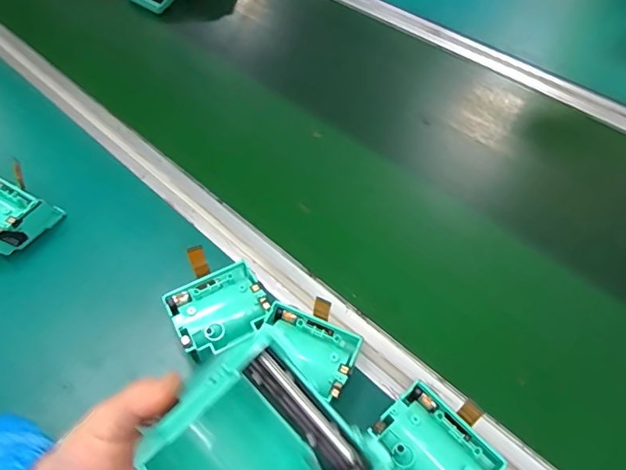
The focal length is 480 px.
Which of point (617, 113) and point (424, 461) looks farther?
point (617, 113)

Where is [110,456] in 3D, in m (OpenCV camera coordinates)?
(-0.087, 0.095, 0.201)

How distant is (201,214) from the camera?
483mm

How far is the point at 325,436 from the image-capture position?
0.19 meters

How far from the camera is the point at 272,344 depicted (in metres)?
0.18

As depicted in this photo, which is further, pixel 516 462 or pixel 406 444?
pixel 516 462

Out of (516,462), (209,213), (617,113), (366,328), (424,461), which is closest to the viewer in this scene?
(424,461)

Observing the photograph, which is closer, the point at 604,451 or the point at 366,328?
the point at 366,328

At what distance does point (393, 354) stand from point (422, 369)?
0.03 metres

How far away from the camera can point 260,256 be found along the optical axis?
45.4cm

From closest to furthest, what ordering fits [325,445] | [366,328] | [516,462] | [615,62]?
1. [325,445]
2. [516,462]
3. [366,328]
4. [615,62]

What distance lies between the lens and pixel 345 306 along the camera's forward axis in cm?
41.8

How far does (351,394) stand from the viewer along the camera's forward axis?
14.64 inches

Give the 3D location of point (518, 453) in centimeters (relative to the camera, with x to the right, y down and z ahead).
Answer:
(14.9, 15.9, 35.5)

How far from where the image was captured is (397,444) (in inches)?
12.46

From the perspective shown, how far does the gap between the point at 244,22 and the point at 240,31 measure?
0.076 feet

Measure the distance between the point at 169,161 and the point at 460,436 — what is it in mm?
393

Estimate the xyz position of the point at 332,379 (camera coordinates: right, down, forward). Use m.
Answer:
(0.014, 0.103, 0.339)

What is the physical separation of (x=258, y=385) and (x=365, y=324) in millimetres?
231

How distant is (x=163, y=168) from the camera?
0.51m

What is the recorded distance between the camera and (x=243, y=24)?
3.499 feet

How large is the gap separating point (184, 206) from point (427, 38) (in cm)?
46.1

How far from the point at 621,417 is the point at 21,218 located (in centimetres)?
79.8
